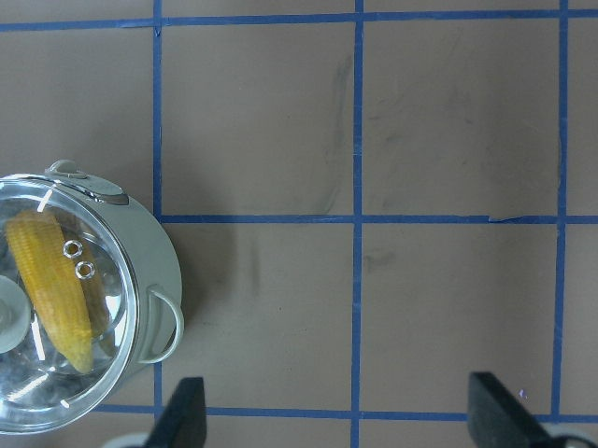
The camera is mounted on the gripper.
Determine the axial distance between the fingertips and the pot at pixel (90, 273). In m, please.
0.311 meters
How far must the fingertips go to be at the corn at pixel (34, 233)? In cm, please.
40.9 centimeters
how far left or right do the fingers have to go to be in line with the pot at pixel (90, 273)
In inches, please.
left by 9.6 inches
